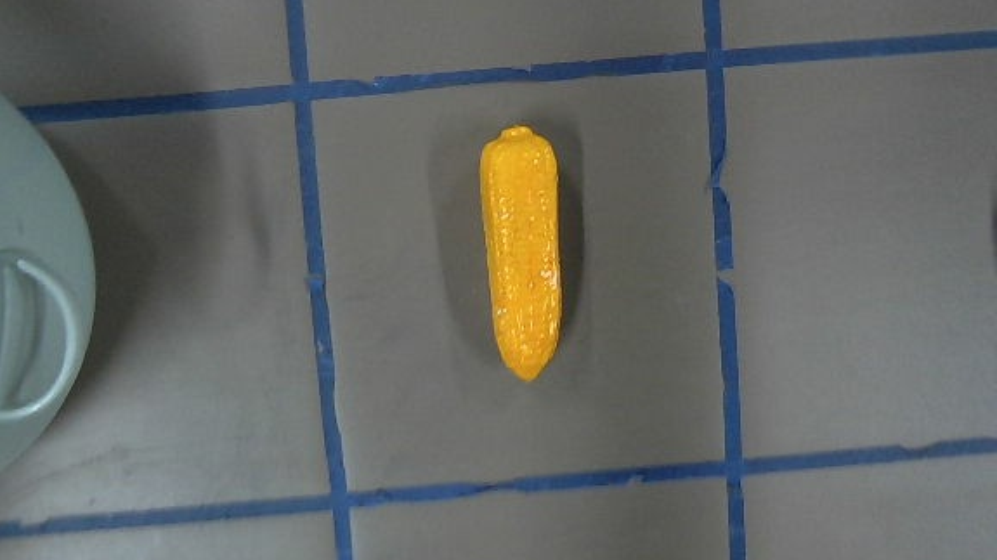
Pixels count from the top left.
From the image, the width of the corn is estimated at 3.8 cm.
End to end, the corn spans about 14.0 cm.
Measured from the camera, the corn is 42.6 cm away.
